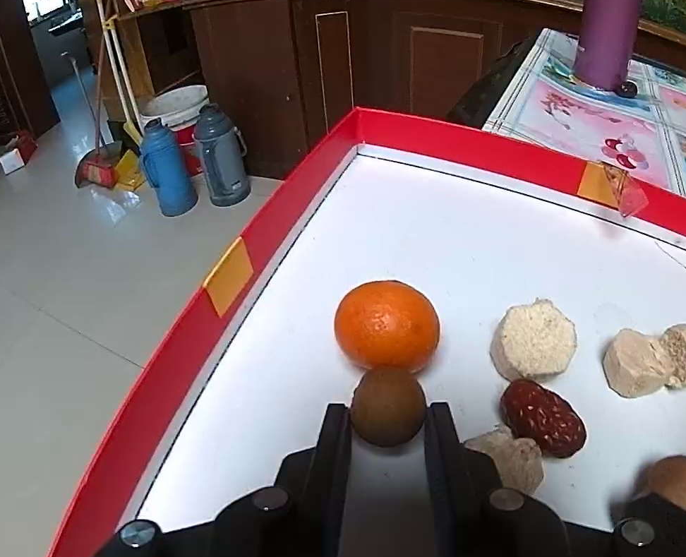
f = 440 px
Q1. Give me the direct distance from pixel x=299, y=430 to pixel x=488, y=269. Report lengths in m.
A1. 0.099 m

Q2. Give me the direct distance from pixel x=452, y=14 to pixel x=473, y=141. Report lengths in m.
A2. 1.116 m

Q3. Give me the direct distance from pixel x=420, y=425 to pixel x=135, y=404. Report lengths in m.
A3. 0.080 m

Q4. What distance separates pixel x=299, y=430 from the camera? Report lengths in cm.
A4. 12.7 cm

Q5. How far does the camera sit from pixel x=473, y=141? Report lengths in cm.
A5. 20.2 cm

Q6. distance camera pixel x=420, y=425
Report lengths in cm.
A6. 11.2 cm

